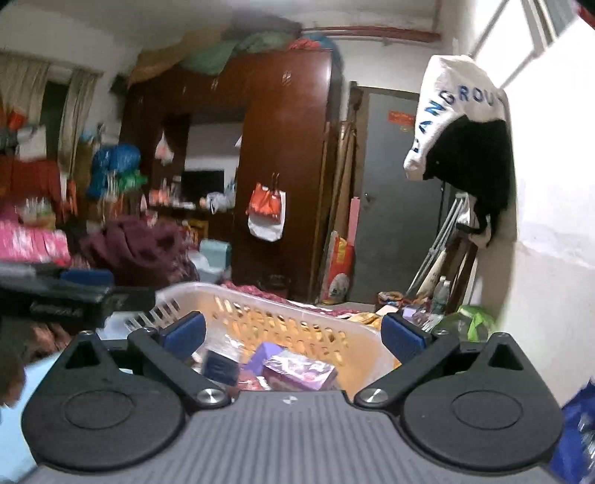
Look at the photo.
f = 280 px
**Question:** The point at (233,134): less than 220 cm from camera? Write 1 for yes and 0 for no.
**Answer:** 0

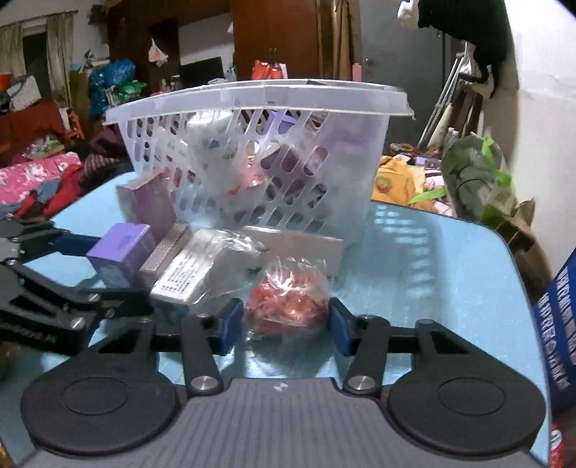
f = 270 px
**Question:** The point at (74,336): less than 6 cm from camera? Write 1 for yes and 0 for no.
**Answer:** 0

